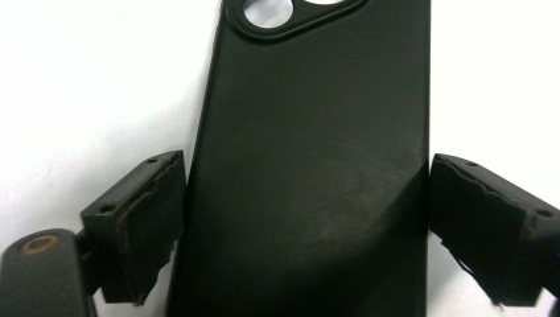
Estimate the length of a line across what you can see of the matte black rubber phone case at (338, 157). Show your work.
Real size ~ 7.0 cm
Edges: (194, 156), (426, 159)
Apparent size = sqrt((426 - 194)**2 + (159 - 156)**2) = 232 px
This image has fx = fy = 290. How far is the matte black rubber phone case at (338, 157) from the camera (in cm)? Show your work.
Depth = focal length * real size / apparent size = 290 * 7.0 / 232 = 8.8 cm
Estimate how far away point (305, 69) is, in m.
0.091
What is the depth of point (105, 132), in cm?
10.3
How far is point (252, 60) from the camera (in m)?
0.091
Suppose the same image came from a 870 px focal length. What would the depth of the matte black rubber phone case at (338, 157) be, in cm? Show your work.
Depth = focal length * real size / apparent size = 870 * 7.0 / 232 = 26.2 cm
